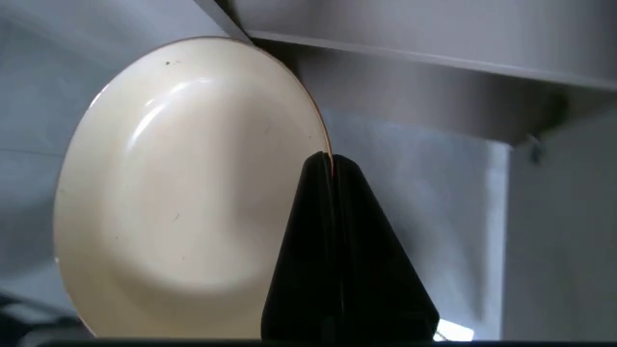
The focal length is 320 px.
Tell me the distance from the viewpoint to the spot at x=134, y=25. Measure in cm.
approximately 37.6 centimetres
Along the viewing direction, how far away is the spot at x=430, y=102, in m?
approximately 0.595 metres
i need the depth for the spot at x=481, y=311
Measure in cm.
approximately 66.3 centimetres
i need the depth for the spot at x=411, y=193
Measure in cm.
approximately 72.0 centimetres
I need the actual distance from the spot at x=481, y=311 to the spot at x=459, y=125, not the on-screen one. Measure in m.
approximately 0.399 metres
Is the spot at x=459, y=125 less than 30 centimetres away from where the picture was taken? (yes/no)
no
